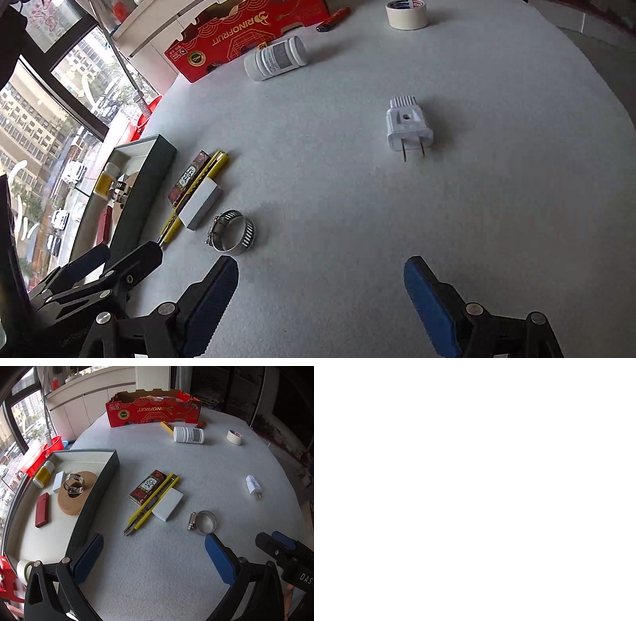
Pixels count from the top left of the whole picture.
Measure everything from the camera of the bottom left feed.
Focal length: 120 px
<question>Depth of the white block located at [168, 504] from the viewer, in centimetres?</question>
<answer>16.8</answer>
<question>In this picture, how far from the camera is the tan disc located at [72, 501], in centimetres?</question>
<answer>15.8</answer>
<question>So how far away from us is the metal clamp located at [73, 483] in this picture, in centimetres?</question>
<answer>17.5</answer>
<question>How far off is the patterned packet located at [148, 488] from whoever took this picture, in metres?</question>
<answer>0.184</answer>
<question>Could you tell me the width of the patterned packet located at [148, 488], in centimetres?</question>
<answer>2.5</answer>
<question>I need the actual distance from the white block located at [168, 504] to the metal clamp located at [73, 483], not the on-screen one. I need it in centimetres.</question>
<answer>16.2</answer>
